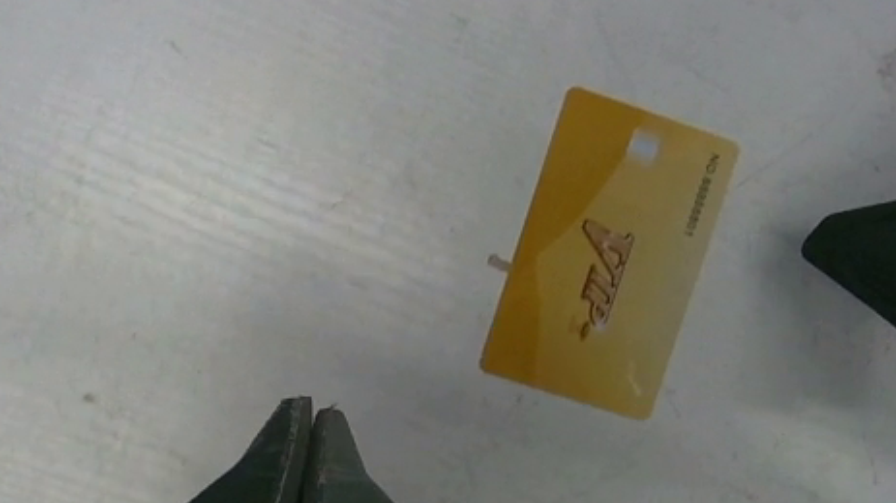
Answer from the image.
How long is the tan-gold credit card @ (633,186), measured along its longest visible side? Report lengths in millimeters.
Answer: roughly 84 mm
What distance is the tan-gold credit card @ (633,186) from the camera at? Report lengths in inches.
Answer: roughly 8.6 in
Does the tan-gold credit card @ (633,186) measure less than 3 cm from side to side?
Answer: no
